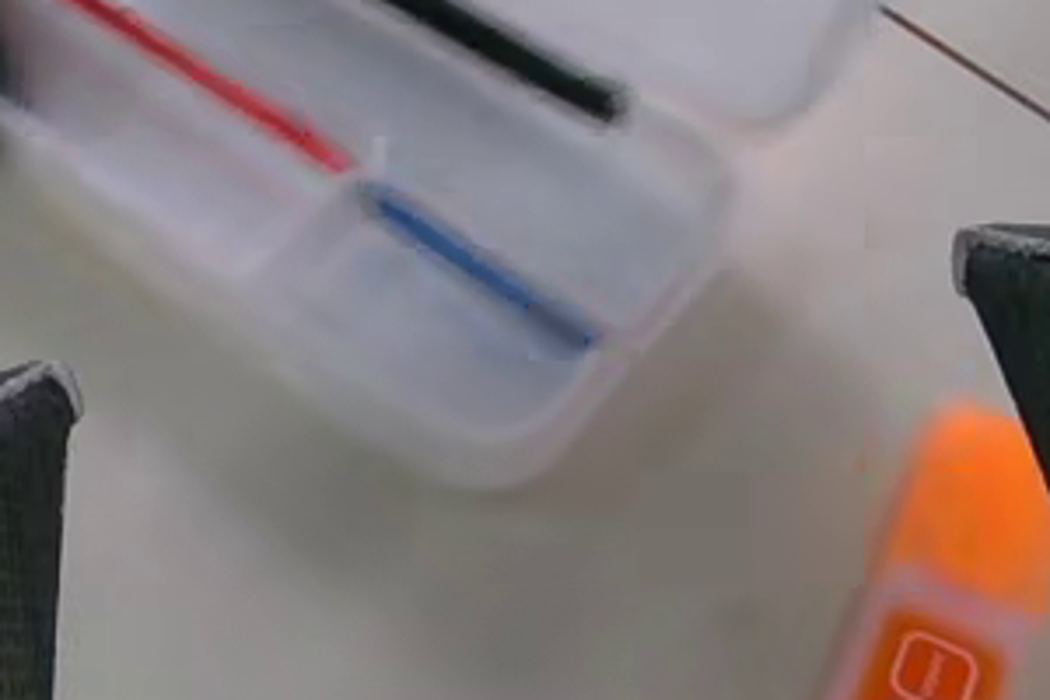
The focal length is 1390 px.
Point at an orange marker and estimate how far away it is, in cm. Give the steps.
Pixel: (971, 558)
Endpoints: (857, 616), (1014, 675)
Size in the image = sqrt((1014 - 857)**2 + (675 - 616)**2) = 168 px
Actual size ~ 2.7 cm
Distance from the camera = focal length * actual size / size in the image = 1390 * 2.7 / 168 = 22.3 cm
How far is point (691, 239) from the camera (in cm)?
28.4
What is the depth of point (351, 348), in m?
0.26
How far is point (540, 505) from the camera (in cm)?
24.8
